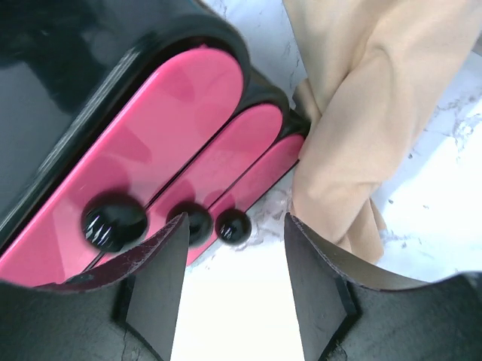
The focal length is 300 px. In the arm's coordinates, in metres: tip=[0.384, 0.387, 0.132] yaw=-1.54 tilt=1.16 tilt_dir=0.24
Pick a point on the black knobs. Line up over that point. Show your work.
Black knobs: at (232, 226)
Where the gripper would land: (297, 235)
Gap right in the image ~ -0.040 m
Gap up in the image ~ 0.006 m
Image right, in the arm's axes = (cos(yaw), sin(yaw)) = (cos(-1.54), sin(-1.54)) = (0.031, -1.000)
Image up, in the arm's axes = (-sin(yaw), cos(yaw)) = (1.000, 0.031)
Move = gap right * image right + gap up * image up = -0.040 * (0.031, -1.000) + 0.006 * (1.000, 0.031) = (0.005, 0.040) m
Target = tip + move = (0.384, 0.387) + (0.005, 0.040) = (0.389, 0.427) m
Length of the move = sqrt(0.005**2 + 0.040**2) = 0.040 m
Lined up to begin with (within 0.02 m)? 0.040 >= 0.02, so no
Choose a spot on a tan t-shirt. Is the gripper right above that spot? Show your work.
Tan t-shirt: at (354, 113)
Where the gripper would land: (297, 235)
Gap right in the image ~ 0.058 m
Gap up in the image ~ 0.070 m
Image right, in the arm's axes = (cos(yaw), sin(yaw)) = (cos(-1.54), sin(-1.54)) = (0.031, -1.000)
Image up, in the arm's axes = (-sin(yaw), cos(yaw)) = (1.000, 0.031)
Move = gap right * image right + gap up * image up = 0.058 * (0.031, -1.000) + 0.070 * (1.000, 0.031) = (0.072, -0.056) m
Target = tip + move = (0.384, 0.387) + (0.072, -0.056) = (0.456, 0.331) m
Length of the move = sqrt(0.072**2 + (-0.056)**2) = 0.091 m
Lined up (within 0.02 m)? 0.091 >= 0.02, so no
